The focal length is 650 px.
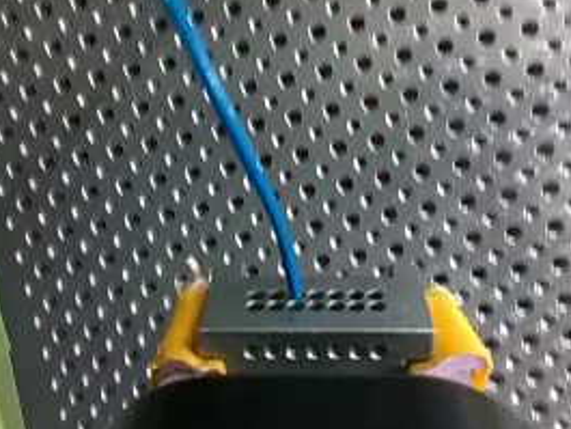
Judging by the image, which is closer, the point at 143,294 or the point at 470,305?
the point at 470,305

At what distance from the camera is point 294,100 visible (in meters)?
0.335

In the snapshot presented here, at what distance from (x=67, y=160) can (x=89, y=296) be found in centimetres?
8.0

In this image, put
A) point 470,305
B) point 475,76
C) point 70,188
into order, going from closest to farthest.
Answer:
point 475,76
point 470,305
point 70,188

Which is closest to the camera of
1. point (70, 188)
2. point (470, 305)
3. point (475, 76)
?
point (475, 76)

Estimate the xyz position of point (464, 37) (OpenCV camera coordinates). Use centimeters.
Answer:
(8.7, -8.6, 31.5)

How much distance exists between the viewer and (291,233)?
0.349 meters

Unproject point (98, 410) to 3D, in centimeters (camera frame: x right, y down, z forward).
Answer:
(-11.2, 11.8, 39.5)

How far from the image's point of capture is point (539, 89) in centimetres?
31.4

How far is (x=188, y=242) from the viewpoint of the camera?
1.181 feet

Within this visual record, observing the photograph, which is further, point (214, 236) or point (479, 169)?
point (214, 236)

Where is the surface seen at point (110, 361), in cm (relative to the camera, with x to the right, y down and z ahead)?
(-10.2, 8.5, 38.3)

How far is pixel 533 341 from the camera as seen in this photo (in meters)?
0.342

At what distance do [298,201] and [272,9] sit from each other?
0.324 ft

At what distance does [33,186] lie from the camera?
370 millimetres

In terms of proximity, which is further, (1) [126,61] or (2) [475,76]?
(1) [126,61]

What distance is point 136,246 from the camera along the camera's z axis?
0.365 m

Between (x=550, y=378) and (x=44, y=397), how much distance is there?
29.1cm

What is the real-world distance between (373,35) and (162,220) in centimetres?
15.0

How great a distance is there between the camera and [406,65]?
1.057 feet

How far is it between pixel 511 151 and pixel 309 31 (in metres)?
0.118

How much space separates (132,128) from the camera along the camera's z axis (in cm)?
35.7

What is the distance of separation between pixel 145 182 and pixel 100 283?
0.217 feet
